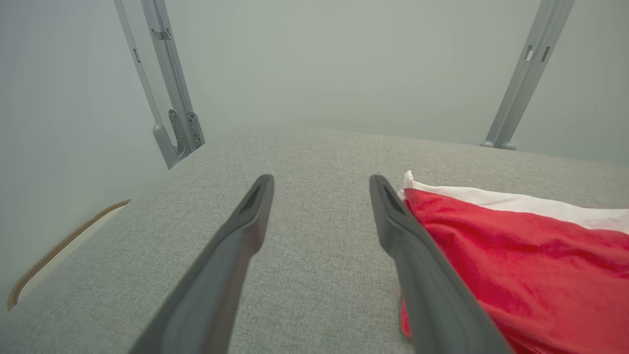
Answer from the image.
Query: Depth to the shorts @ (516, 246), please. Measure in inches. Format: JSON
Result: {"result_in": 7.6}
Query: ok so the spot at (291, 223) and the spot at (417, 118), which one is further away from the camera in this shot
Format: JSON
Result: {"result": "spot at (417, 118)"}
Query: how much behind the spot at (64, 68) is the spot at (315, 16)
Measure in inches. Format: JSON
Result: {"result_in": 5.9}
